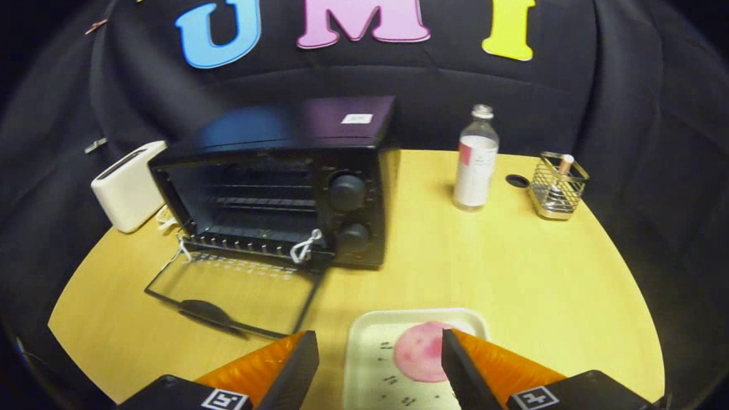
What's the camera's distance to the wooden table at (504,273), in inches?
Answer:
13.1 in.
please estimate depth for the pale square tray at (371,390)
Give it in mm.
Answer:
220 mm.
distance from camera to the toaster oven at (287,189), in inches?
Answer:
17.7 in.
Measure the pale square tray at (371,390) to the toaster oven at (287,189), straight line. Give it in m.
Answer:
0.364 m.
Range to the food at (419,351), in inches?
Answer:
9.9 in.
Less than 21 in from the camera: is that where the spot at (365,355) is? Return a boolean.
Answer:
True
